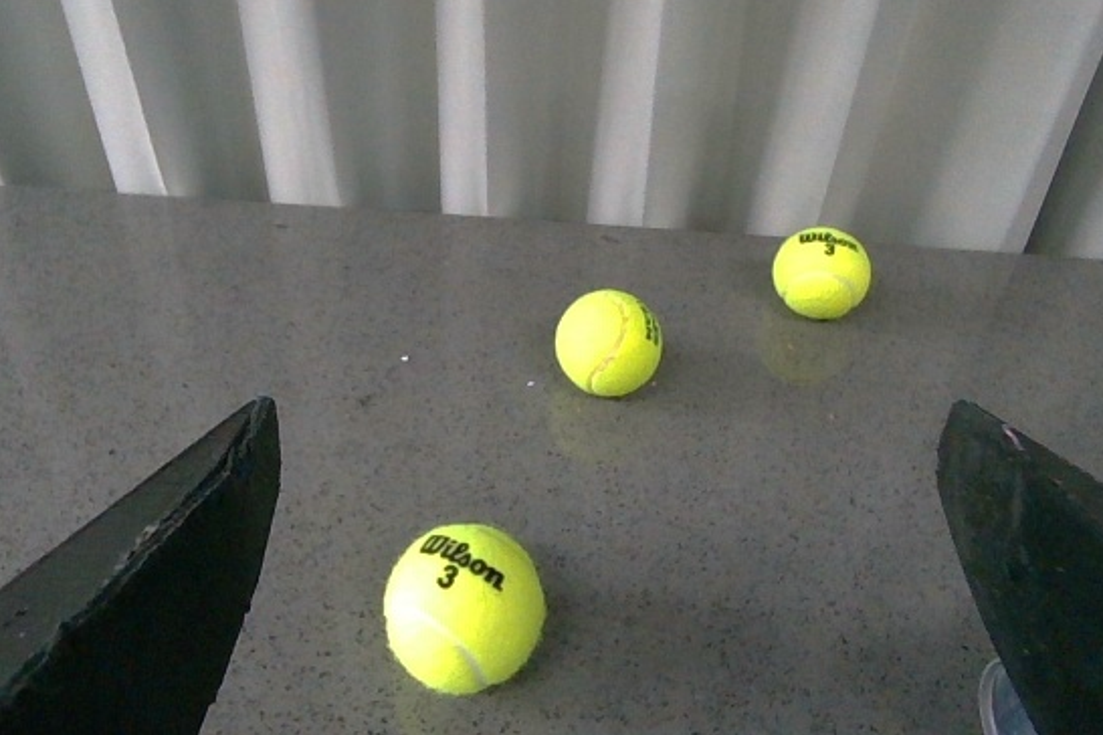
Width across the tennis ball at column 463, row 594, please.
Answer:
It measures about 2.6 in.
